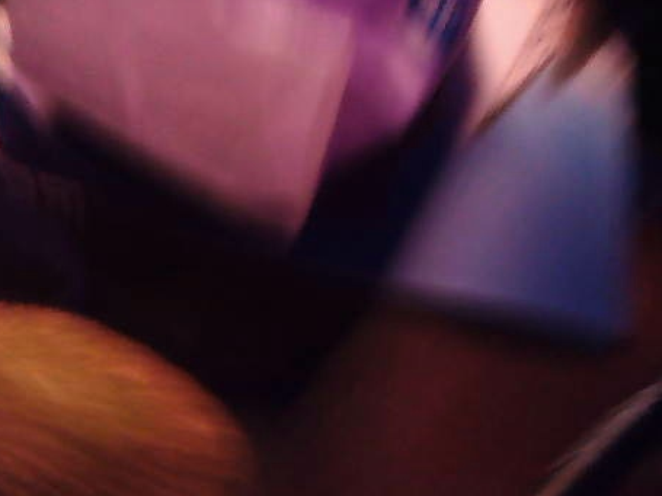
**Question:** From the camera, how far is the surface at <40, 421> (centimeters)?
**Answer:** approx. 10.8 centimeters

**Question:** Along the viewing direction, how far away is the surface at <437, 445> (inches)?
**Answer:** approx. 6.9 inches

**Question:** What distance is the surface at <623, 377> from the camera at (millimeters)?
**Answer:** approx. 194 millimeters

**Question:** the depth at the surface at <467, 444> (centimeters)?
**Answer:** approx. 17.6 centimeters

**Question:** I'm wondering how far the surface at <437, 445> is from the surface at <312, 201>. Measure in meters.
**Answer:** approx. 0.073 meters

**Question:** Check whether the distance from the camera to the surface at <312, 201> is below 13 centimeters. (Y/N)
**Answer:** N

